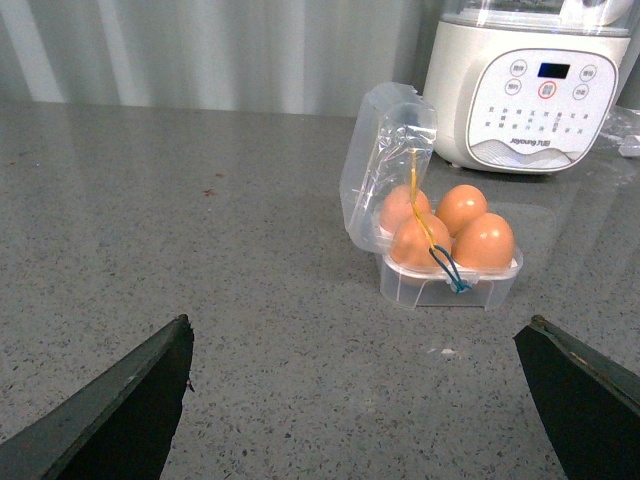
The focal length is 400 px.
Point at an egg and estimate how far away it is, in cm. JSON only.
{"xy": [485, 242], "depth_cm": 26.5}
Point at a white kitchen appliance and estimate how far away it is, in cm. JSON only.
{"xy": [521, 85], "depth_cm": 42.4}
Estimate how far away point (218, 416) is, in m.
0.201
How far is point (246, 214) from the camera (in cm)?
39.0
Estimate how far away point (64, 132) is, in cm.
59.1
